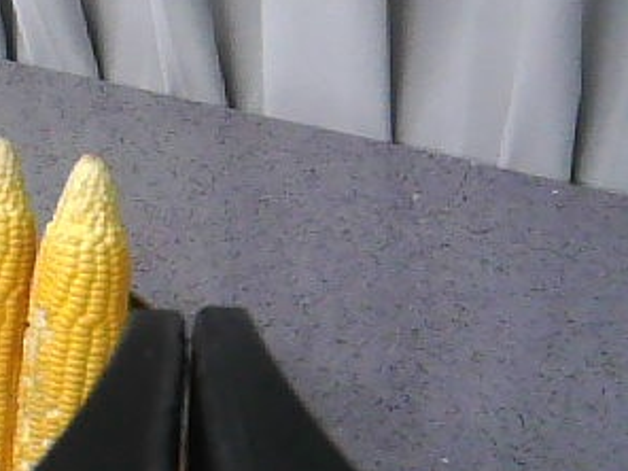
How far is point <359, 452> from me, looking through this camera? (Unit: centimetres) Roughly 60.2 cm
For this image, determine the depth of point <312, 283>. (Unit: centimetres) Roughly 68.9 cm
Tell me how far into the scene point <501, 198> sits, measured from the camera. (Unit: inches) Roughly 29.0 in
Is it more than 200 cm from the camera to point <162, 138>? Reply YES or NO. NO
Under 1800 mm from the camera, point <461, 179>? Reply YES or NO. YES
